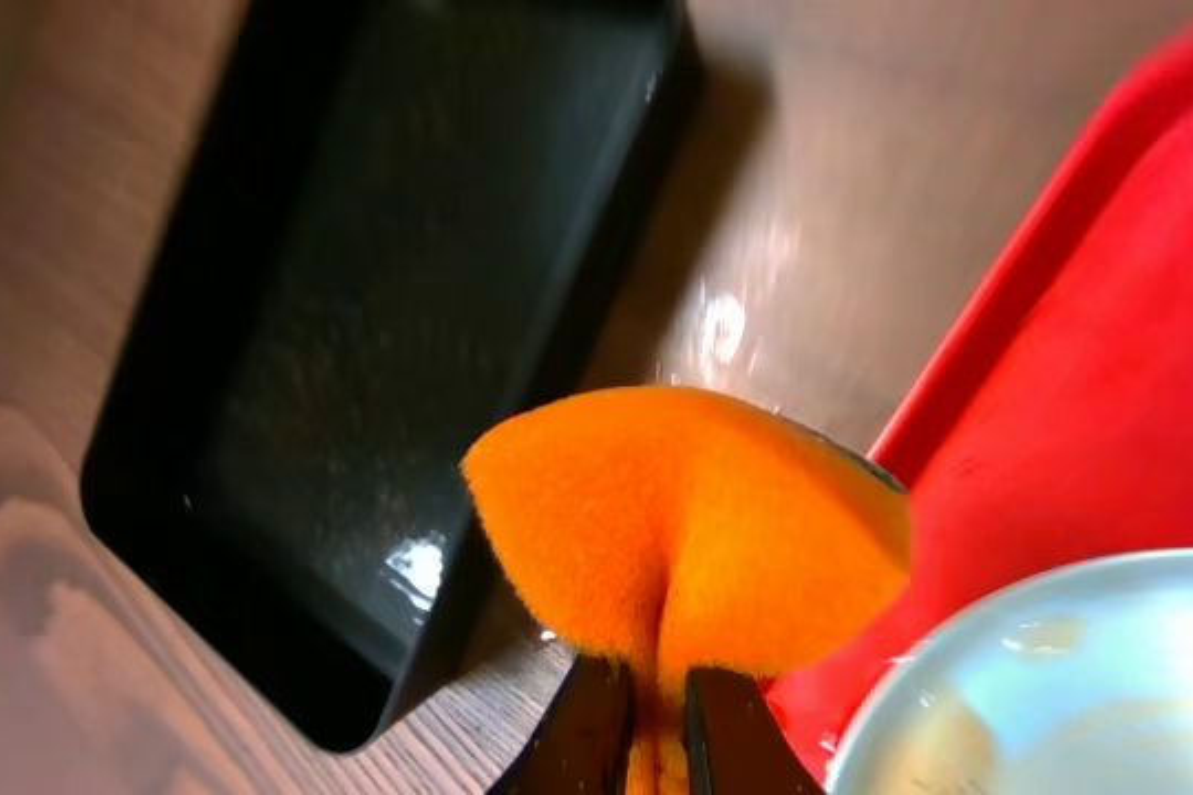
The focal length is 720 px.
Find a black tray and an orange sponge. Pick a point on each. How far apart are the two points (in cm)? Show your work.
Black tray: at (438, 140), depth ≈ 27.6 cm
Orange sponge: at (699, 537), depth ≈ 8.5 cm
Offset in the image plane ≈ 14.8 cm
Depth offset = 27.6 − 8.5 = 19.1 cm
Straight-line distance = √(offset in the image plane² + depth offset²) = √(14.8² + 19.1²) = 24.2 cm
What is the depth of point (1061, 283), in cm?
18.5
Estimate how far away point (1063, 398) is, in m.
0.18
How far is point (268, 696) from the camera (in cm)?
24.0
